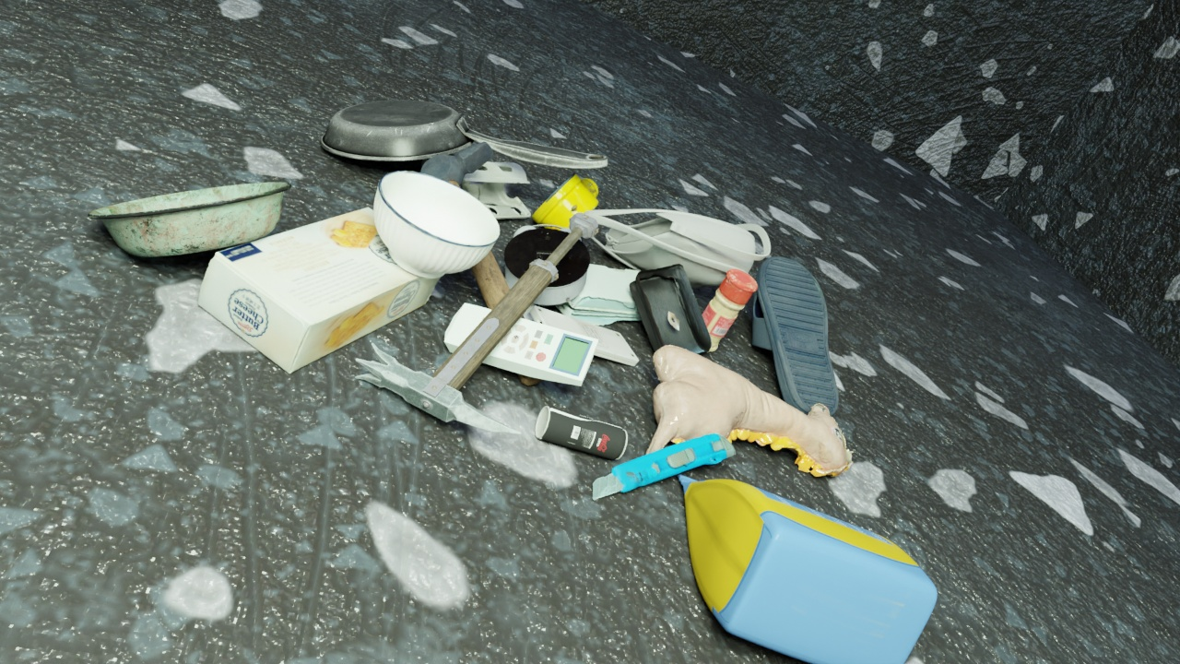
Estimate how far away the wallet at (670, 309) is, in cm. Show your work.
Opposite edges: (666, 267), (698, 354)
Physical size across the line of sight ≈ 11.0 cm
Apparent size = √((698 − 666)² + (354 − 267)²) = 93 px
Focal length ≈ 850 px
Depth = focal length × physical size ÷ apparent size = 850 × 11.0 ÷ 93 = 100.5 cm
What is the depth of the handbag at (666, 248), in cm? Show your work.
Opposite edges: (589, 214), (770, 246)
Physical size across the line of sight ≈ 23.6 cm
Apparent size = √((770 − 589)² + (246 − 214)²) = 184 px
Depth = focal length × physical size ÷ apparent size = 850 × 23.6 ÷ 184 = 109.0 cm
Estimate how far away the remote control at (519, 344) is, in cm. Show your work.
Opposite edges: (448, 325), (590, 365)
Physical size across the line of sight ≈ 14.1 cm
Apparent size = √((590 − 448)² + (365 − 325)²) = 148 px
Depth = focal length × physical size ÷ apparent size = 850 × 14.1 ÷ 148 = 81.0 cm
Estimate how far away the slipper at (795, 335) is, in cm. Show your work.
Opposite edges: (780, 257), (801, 410)
Physical size across the line of sight ≈ 20.5 cm
Apparent size = √((801 − 780)² + (410 − 257)²) = 154 px
Depth = focal length × physical size ÷ apparent size = 850 × 20.5 ÷ 154 = 113.1 cm
